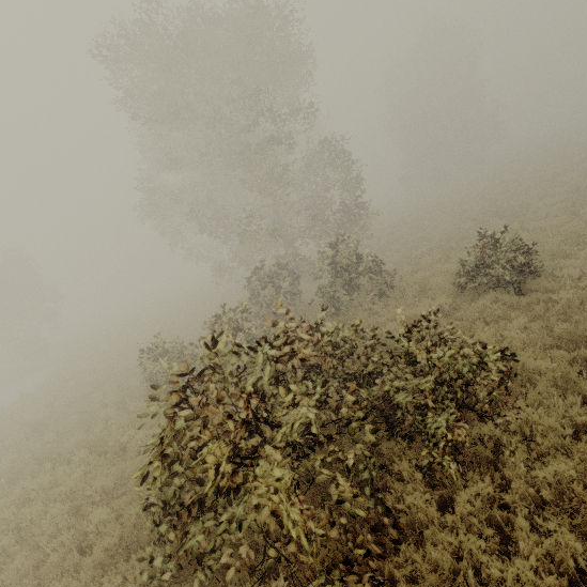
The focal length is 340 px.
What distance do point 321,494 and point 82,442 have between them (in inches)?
340

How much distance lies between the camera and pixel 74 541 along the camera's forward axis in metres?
6.92

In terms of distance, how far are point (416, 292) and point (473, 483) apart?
30.4 feet

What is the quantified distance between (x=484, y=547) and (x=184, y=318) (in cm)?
2380

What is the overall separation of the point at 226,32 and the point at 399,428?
2251 cm

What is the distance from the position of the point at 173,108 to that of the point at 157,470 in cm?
1787

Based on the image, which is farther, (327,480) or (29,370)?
(29,370)

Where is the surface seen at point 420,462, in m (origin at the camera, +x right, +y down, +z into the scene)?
(1.97, 2.62, 5.19)

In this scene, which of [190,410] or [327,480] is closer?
[190,410]

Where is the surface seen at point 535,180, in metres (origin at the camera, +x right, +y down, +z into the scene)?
(16.96, -7.91, 23.93)

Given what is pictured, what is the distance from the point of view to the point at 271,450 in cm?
381

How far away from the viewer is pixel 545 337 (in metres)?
7.04

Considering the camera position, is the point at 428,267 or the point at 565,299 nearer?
the point at 565,299

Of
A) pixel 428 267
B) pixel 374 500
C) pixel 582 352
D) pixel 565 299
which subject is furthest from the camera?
pixel 428 267

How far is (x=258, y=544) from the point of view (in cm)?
564

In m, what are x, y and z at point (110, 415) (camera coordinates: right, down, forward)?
(-6.77, 4.54, 12.68)

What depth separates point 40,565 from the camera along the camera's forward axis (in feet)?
22.2

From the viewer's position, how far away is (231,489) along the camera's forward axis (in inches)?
163

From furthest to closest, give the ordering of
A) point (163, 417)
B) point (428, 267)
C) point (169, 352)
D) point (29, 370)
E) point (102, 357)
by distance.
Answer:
point (29, 370) > point (102, 357) > point (428, 267) > point (169, 352) > point (163, 417)
